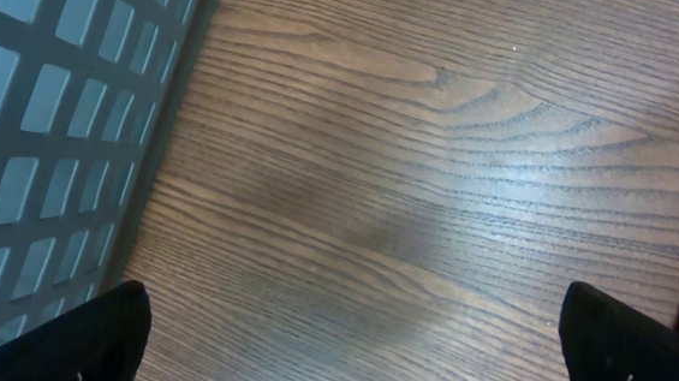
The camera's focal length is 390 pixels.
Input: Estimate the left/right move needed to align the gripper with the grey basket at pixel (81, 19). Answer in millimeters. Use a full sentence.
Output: To be in line with the grey basket, the fingertips should slide 100 mm to the left.
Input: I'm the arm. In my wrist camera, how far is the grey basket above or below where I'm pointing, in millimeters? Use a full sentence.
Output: The up/down move of the end effector in its own frame that lines it up with the grey basket is 58 mm up.
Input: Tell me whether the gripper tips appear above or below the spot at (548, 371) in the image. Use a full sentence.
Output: In the image, the gripper tips are above the spot at (548, 371).
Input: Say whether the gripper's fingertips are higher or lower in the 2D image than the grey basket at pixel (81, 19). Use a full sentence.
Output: In the 2D image, the gripper's fingertips appear lower than the grey basket at pixel (81, 19).
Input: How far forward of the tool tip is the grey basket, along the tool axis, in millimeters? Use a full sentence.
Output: The remaining forward travel before the fingers are even with the grey basket is 83 mm.
